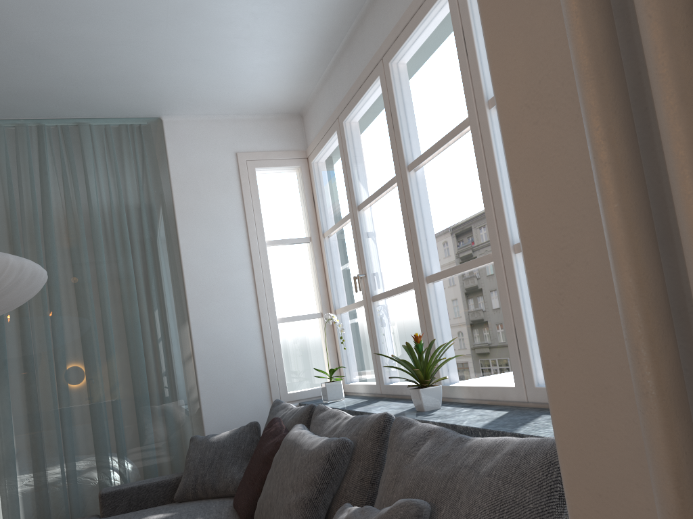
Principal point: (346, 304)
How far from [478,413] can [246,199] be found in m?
2.44

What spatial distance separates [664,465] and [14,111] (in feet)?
13.2

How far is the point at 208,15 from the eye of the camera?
2867 mm

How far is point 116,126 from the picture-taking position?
3.80 m

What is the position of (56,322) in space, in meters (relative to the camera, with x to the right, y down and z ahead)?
(-1.72, 0.10, 3.55)

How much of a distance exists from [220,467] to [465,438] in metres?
2.03

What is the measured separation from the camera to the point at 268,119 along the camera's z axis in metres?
4.14

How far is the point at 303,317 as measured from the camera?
4059 millimetres

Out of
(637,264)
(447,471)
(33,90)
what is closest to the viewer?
(637,264)

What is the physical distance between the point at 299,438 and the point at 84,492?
186 centimetres

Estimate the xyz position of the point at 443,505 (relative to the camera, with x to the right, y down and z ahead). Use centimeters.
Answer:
(22, 45, 134)

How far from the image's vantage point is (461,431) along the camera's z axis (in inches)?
77.0

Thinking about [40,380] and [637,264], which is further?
[40,380]

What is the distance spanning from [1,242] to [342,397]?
7.23ft

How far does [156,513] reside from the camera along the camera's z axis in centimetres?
301

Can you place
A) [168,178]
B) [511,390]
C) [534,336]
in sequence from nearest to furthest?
[511,390] → [168,178] → [534,336]

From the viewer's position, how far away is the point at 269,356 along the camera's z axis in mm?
3930

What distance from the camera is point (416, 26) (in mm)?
2547

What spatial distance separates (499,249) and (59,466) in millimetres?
2812

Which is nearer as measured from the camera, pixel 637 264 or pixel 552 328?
pixel 637 264

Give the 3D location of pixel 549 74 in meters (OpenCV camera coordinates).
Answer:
(0.16, -0.18, 0.47)

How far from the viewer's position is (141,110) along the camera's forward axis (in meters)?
3.76
